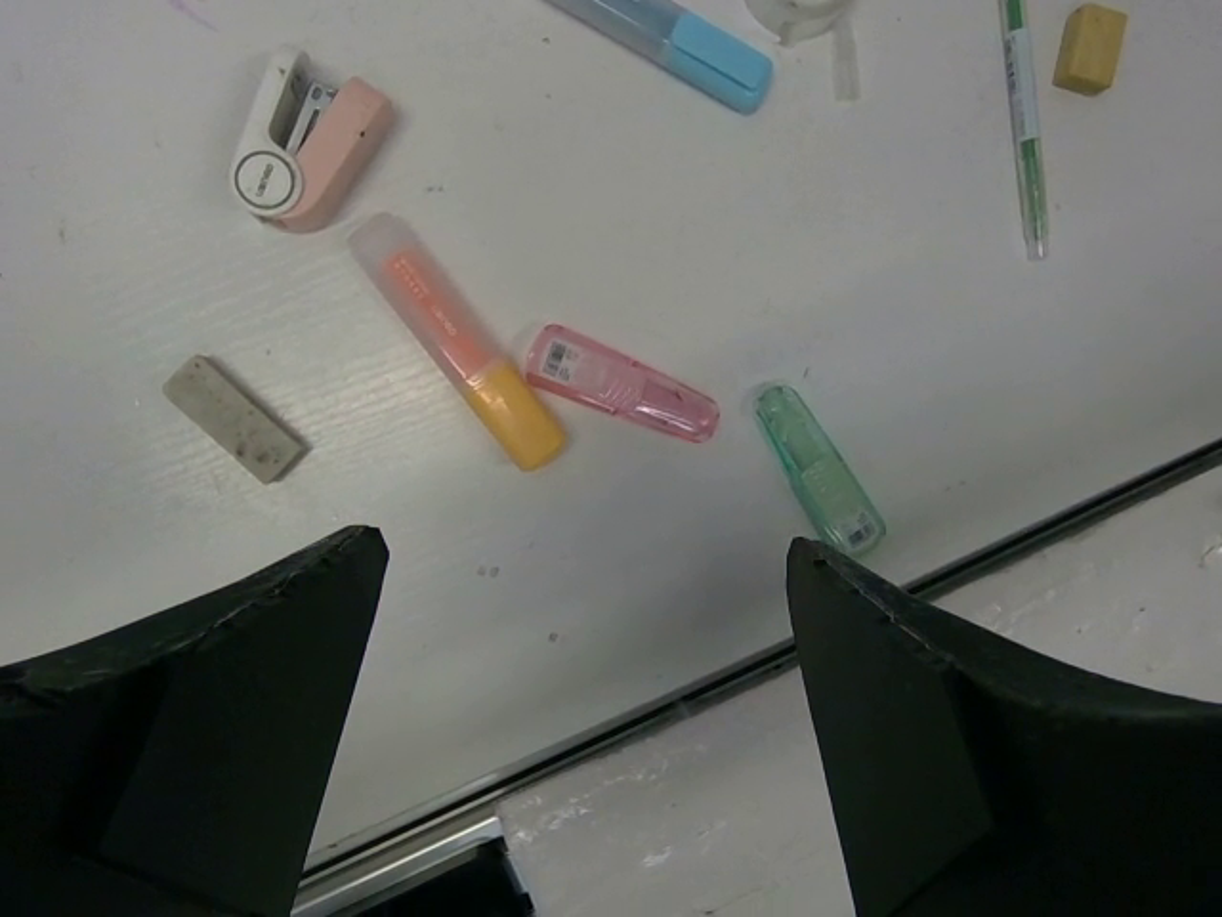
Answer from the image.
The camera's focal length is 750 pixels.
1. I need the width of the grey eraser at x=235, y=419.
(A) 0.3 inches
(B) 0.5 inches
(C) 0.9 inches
C
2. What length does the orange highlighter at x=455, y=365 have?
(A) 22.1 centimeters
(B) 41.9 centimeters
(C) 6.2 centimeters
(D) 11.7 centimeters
D
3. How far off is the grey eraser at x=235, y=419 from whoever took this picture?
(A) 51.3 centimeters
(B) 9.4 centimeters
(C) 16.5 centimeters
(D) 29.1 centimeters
D
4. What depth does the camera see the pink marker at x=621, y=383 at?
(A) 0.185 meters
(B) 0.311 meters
B
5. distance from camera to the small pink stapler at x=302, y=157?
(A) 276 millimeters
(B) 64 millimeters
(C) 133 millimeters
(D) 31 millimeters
A
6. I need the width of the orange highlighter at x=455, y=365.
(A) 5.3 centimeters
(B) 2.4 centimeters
B
